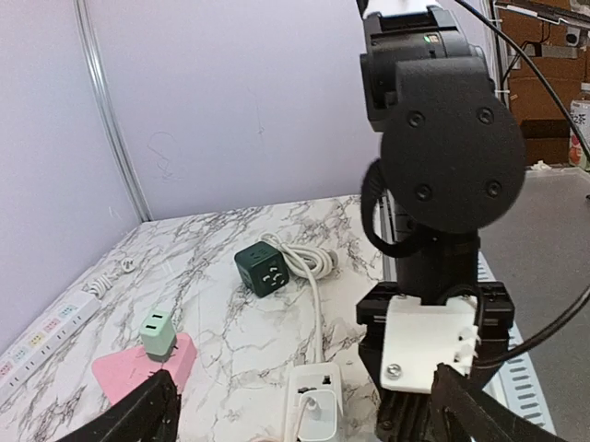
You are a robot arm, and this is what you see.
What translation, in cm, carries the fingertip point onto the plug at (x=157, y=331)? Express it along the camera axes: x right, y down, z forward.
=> (-15.3, 5.8, 20.1)
